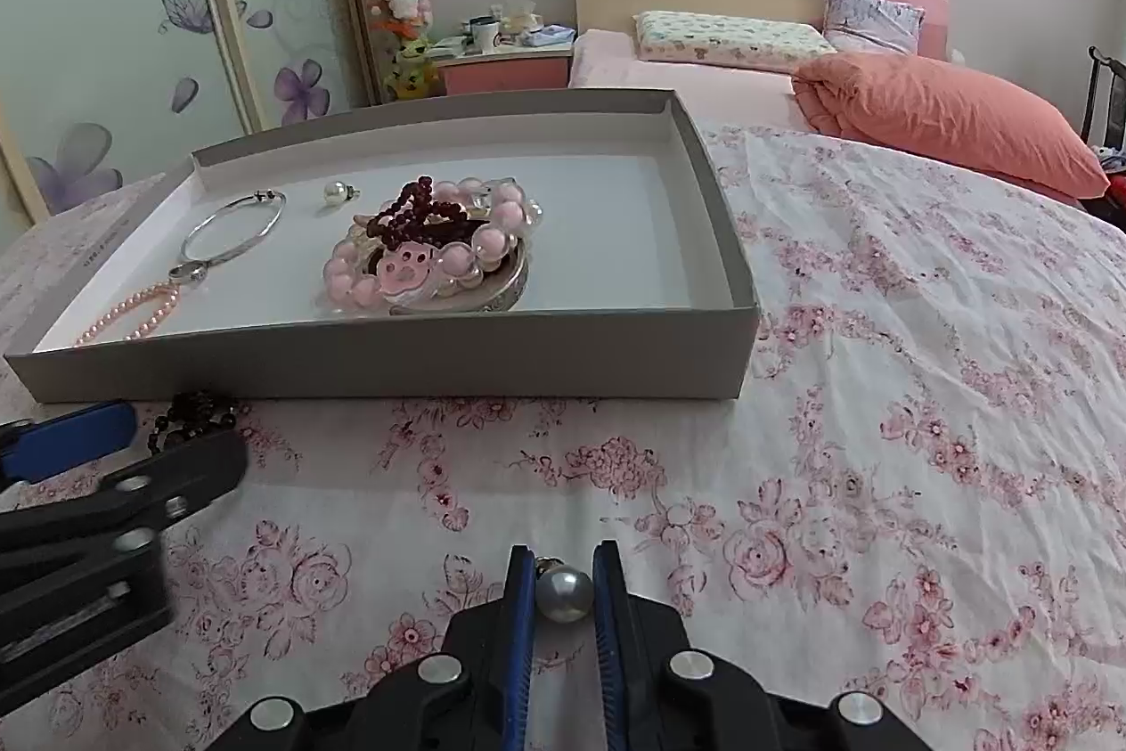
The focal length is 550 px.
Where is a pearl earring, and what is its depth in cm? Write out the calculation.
Pixel: (563, 592)
Endpoints: (563, 561), (563, 624)
Size in pixels = 624 - 561 = 63 px
Real size ~ 1.4 cm
Distance = focal length * real size / size in pixels = 550 * 1.4 / 63 = 12.2 cm
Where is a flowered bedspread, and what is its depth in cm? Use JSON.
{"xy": [922, 469], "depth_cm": 14.0}
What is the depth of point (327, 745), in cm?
6.3
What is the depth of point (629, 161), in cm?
26.6
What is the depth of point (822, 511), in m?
0.135
